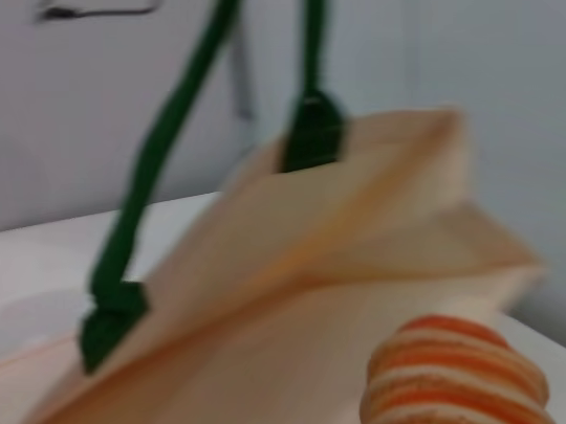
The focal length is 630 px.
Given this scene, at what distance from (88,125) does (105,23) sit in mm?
129

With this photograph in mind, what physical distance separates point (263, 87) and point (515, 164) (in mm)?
471

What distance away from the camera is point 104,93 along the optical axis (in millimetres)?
832

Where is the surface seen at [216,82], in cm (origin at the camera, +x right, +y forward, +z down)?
(-9.4, 90.7, -18.5)

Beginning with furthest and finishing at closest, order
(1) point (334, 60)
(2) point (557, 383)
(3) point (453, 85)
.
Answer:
(1) point (334, 60) → (3) point (453, 85) → (2) point (557, 383)

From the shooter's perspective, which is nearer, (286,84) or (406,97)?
(406,97)

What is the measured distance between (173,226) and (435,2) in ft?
1.288

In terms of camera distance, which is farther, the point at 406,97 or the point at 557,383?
the point at 406,97

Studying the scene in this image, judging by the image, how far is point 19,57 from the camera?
0.772 m

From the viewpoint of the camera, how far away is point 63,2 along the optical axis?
78.1 cm

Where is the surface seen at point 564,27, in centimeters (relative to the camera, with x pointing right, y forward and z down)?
(21.0, 46.9, -13.8)

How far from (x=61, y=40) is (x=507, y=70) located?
0.534 meters

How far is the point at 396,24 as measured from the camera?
65.7 cm

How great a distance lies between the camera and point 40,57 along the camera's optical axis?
78.4 cm

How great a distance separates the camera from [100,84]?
2.711ft

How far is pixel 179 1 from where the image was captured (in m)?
0.856

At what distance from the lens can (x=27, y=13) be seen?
764mm

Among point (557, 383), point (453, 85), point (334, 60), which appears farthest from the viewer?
point (334, 60)

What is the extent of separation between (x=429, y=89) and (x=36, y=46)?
47.1 centimetres

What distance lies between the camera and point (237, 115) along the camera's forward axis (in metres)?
0.938

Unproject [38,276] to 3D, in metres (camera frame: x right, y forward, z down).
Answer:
(-0.245, 0.654, 0.065)

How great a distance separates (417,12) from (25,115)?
0.483m
